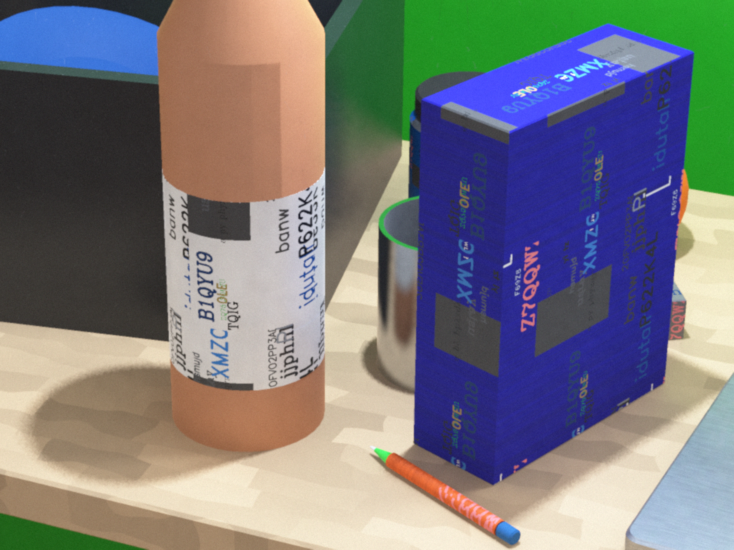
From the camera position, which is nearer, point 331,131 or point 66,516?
point 66,516

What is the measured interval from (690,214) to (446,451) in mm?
361

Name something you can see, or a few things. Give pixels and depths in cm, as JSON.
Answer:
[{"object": "pen", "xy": [449, 496], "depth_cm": 110.2}]

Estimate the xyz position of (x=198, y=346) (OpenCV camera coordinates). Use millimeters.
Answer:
(-92, 39, 1129)

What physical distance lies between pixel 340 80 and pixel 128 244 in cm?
16.5

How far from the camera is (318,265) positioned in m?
1.128

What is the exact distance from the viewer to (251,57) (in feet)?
3.425

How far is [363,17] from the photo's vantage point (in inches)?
51.68

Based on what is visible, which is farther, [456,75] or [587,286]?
[456,75]

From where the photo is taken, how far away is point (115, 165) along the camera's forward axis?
121.1cm

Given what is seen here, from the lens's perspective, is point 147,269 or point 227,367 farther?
point 147,269

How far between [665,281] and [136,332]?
1.062 feet

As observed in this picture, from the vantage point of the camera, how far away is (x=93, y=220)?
123.2cm

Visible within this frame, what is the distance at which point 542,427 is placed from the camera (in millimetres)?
1140

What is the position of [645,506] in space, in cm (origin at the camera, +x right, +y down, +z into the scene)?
(14.7, 12.2, 108.8)

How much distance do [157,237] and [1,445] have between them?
0.524 ft

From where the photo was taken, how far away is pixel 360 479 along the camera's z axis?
112.9 centimetres

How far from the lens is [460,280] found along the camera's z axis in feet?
3.566
